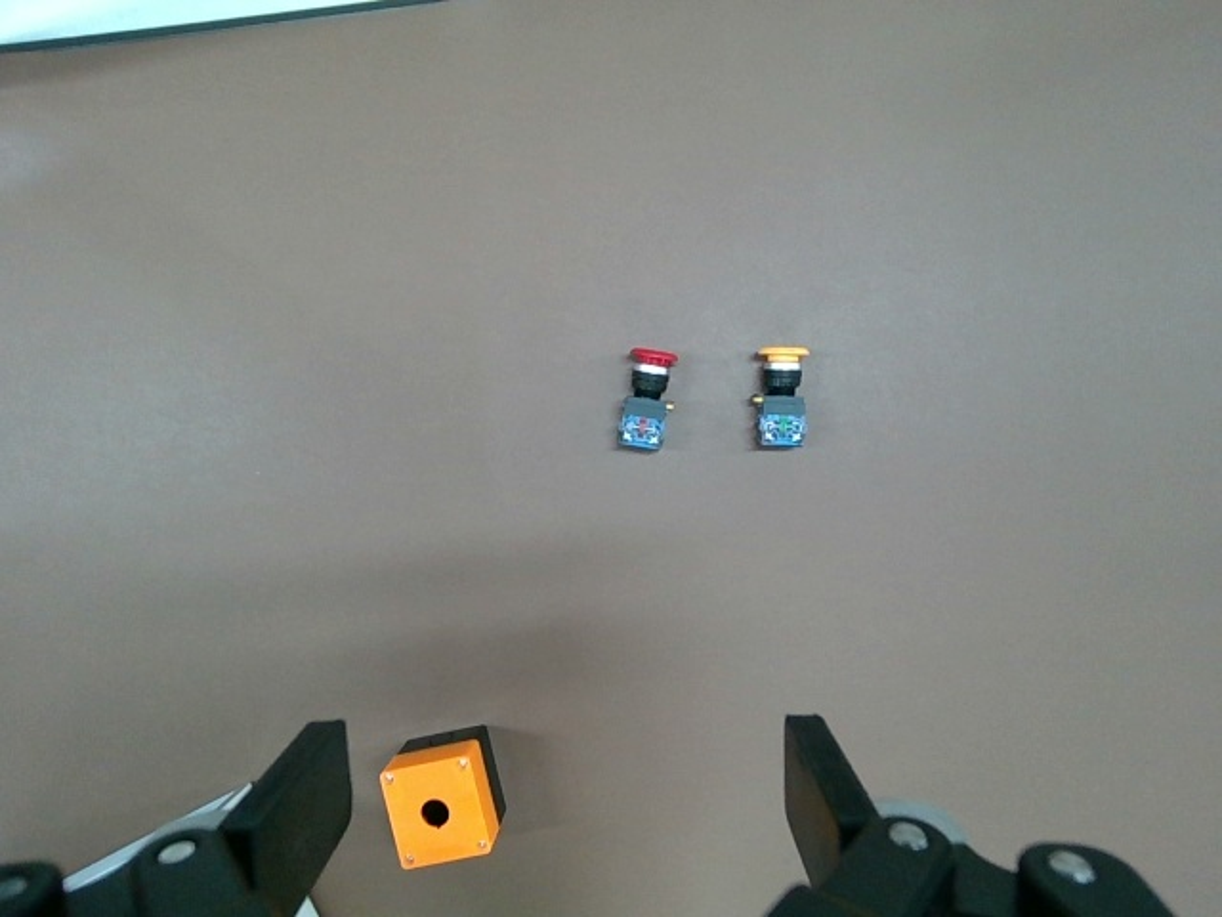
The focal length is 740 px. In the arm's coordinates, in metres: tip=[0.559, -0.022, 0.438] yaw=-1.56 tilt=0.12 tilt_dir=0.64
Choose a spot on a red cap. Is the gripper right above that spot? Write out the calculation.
Red cap: at (655, 358)
Going straight down, the gripper lands at: (637, 525)
Error right in the image ≈ 0.017 m
Error up in the image ≈ 0.132 m
Image right, in the arm's axes = (cos(yaw), sin(yaw)) = (cos(-1.56), sin(-1.56)) = (0.011, -1.000)
Image up, in the arm's axes = (-sin(yaw), cos(yaw)) = (1.000, 0.011)
Move = error right · image right + error up · image up = 0.017 · (0.011, -1.000) + 0.132 · (1.000, 0.011) = (0.132, -0.016) m
Target = tip + move = (0.559, -0.022) + (0.132, -0.016) = (0.691, -0.038) m
Length of the move = √(0.132² + (-0.016)²) = 0.133 m
Lined up (within 0.02 m)? 0.133 ≥ 0.02, so no
